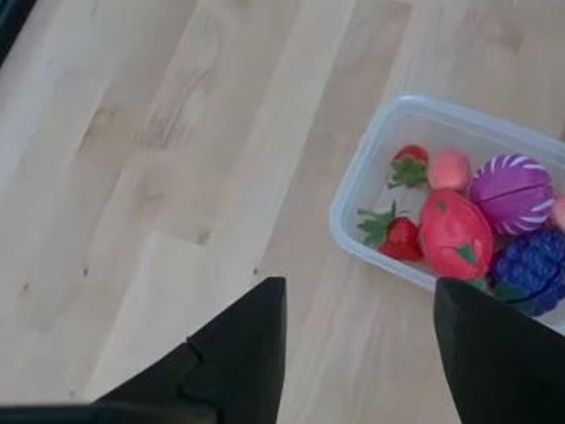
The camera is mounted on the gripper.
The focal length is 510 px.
If a laser pointer's dot moved from the small red strawberry at (410,161) to the striped purple-pink ball on a screen displaying this picture, would it travel right or left? Right
In a y-up frame laid over the photo, is the y component of the offset vector from the larger red fruit at (456,232) toward the small red strawberry at (410,161) positive or negative? Positive
In the camera image, which way does the gripper travel when it goes straight from the small red strawberry at (410,161) over to the striped purple-pink ball: left or right? Right
